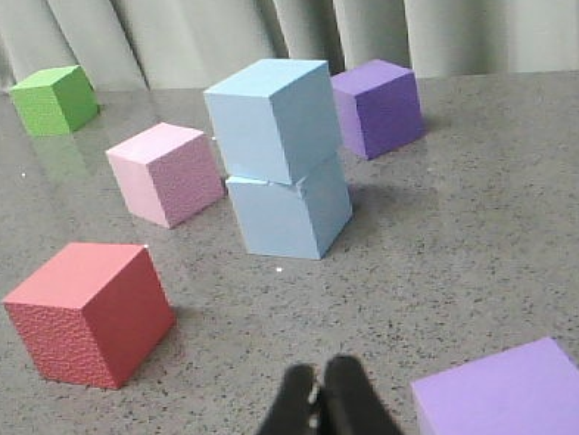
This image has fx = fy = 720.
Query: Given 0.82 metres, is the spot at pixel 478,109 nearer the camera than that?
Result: yep
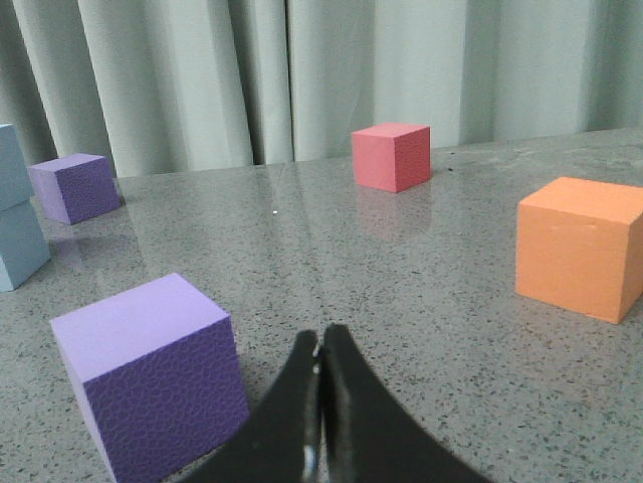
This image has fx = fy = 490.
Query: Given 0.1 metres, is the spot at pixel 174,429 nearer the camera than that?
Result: nope
